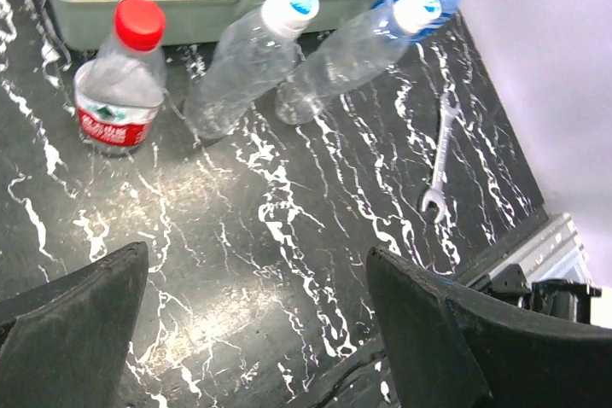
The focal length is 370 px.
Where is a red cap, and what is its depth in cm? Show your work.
Location: (133, 23)
Edge pixels: (114, 24), (164, 24)
Apparent size = 164 - 114 = 50 px
Real size ~ 3.2 cm
Depth = focal length * real size / apparent size = 370 * 3.2 / 50 = 23.7 cm
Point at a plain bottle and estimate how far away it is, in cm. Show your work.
Location: (370, 43)
Edge pixels: (336, 30), (372, 77)
Apparent size = sqrt((372 - 336)**2 + (77 - 30)**2) = 59 px
Real size ~ 5.8 cm
Depth = focal length * real size / apparent size = 370 * 5.8 / 59 = 36.4 cm
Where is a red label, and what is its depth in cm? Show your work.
Location: (120, 135)
Edge pixels: (79, 124), (146, 134)
Apparent size = sqrt((146 - 79)**2 + (134 - 124)**2) = 68 px
Real size ~ 6.0 cm
Depth = focal length * real size / apparent size = 370 * 6.0 / 68 = 32.6 cm
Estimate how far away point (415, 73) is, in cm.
59.1
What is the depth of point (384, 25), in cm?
32.1
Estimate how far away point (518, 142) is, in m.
0.68
